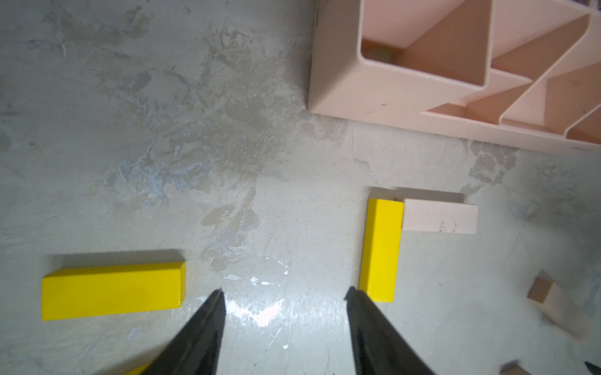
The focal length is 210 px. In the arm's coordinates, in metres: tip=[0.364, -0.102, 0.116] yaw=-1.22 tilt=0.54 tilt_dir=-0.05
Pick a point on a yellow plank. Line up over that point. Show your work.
Yellow plank: at (113, 289)
Going straight down, the gripper lands at: (269, 245)
Offset right in the image ≈ -0.116 m
Offset up in the image ≈ -0.021 m
Image right, in the arm's axes = (cos(yaw), sin(yaw)) = (cos(-1.22), sin(-1.22)) = (0.344, -0.939)
Image up, in the arm's axes = (-sin(yaw), cos(yaw)) = (0.939, 0.344)
Move = offset right × image right + offset up × image up = -0.116 × (0.344, -0.939) + (-0.021) × (0.939, 0.344) = (-0.060, 0.102) m
New position = tip + move = (0.364, -0.102) + (-0.060, 0.102) = (0.304, 0.000) m
Distance to move = √((-0.060)² + 0.102²) = 0.118 m
Lined up before the move (within 0.02 m)? 0.118 ≥ 0.02, so no
